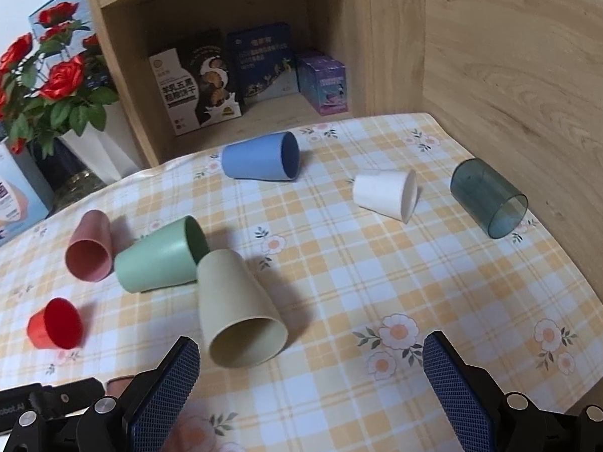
[request] Quick check: width of the beige cup at (x=244, y=332)?
[reply] roughly 2.5in
[request] Is the beige cup at (x=244, y=332) nearer to the camera than the small white cup at (x=384, y=192), or the other way round?
[reply] the beige cup
[request] I need to know which of the pink cup at (x=88, y=255) and the green cup at (x=164, y=259) is farther from the camera.
[reply] the pink cup
